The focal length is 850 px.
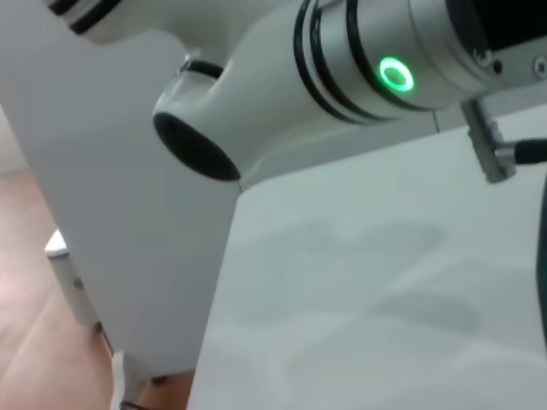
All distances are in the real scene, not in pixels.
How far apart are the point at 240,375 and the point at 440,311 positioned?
0.349 ft

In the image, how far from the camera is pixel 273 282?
0.518m

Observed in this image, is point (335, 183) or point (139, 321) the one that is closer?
point (335, 183)

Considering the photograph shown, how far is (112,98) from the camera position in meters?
1.522

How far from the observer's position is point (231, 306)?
509 millimetres

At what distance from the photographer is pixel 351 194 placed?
1.974 feet

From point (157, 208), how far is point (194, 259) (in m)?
0.123

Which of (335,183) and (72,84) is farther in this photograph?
(72,84)

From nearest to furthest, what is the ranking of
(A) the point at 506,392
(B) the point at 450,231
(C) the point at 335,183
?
1. (A) the point at 506,392
2. (B) the point at 450,231
3. (C) the point at 335,183

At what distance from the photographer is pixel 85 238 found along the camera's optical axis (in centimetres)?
166.7

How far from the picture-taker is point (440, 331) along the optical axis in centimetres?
41.8

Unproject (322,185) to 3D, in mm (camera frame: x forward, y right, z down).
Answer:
(633, 37, -14)

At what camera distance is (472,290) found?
44.2 centimetres

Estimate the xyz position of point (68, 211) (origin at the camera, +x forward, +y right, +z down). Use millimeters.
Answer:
(1647, -387, 12)

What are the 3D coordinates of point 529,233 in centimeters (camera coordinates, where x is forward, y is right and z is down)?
(47.9, 14.5, 1.6)

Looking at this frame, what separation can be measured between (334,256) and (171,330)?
4.097 feet

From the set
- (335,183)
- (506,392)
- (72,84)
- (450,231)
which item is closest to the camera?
(506,392)

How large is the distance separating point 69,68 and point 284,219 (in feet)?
3.325

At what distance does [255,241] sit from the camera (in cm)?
58.1

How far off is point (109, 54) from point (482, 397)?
1233 mm

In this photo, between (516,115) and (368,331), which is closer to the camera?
(368,331)

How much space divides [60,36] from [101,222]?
0.362 meters

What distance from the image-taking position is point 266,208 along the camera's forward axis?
0.627 meters
